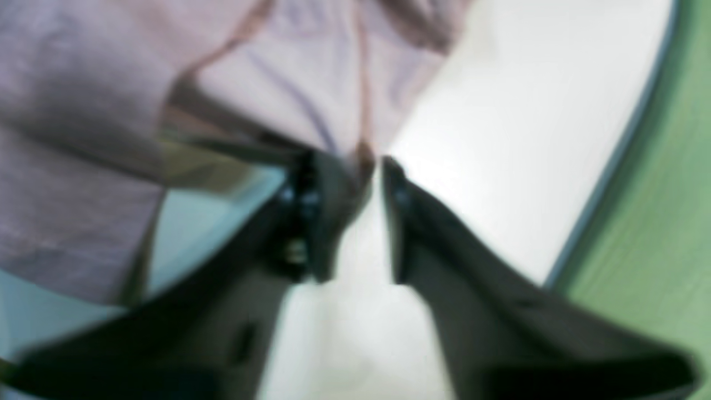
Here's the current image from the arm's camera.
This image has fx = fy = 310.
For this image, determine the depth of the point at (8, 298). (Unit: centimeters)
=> About 9.5 cm from the camera.
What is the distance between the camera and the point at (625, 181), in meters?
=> It's roughly 0.145 m from the lens.
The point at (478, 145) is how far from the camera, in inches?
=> It's about 4.7 in away.
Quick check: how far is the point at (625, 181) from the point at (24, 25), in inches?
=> Approximately 9.0 in.
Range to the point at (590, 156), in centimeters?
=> The point at (590, 156) sits about 13.5 cm away.
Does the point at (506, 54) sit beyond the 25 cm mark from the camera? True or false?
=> False.
